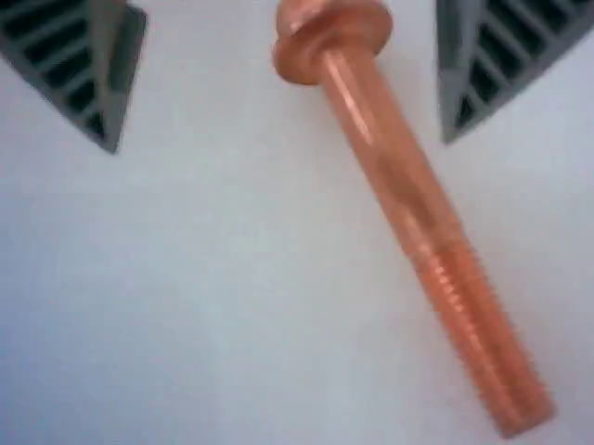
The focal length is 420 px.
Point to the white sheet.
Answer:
[187,307]

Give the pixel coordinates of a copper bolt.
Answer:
(409, 213)

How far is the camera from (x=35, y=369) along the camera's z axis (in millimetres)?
183
